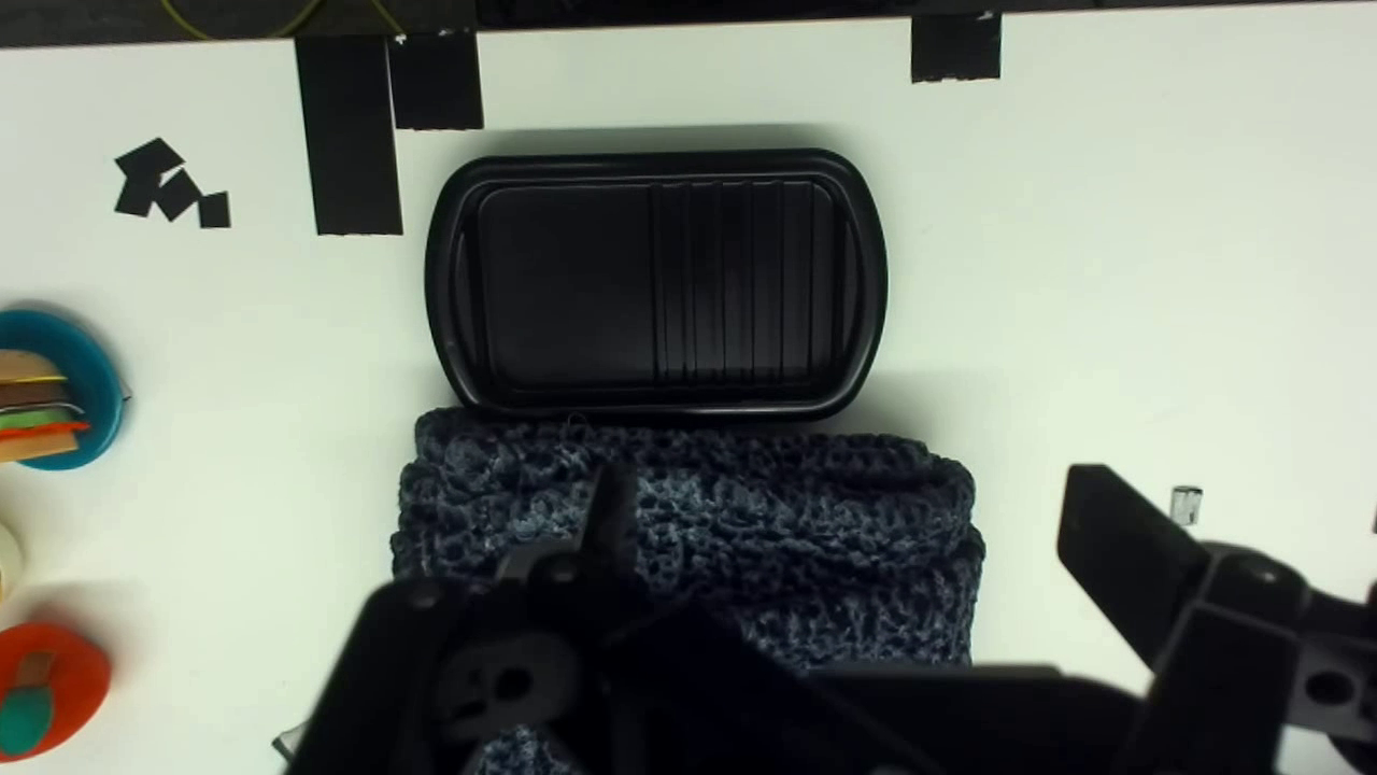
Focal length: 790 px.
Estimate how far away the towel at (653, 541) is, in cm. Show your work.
Physical size ~ 32.4 cm
Edge pixels: (399, 526), (981, 561)
Size in the image = sqrt((981 - 399)**2 + (561 - 526)**2) = 583 px
Distance from the camera = focal length * physical size / size in the image = 790 * 32.4 / 583 = 43.9 cm
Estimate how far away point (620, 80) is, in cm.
44.7
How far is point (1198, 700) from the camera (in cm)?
8.2
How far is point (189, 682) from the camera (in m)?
0.54
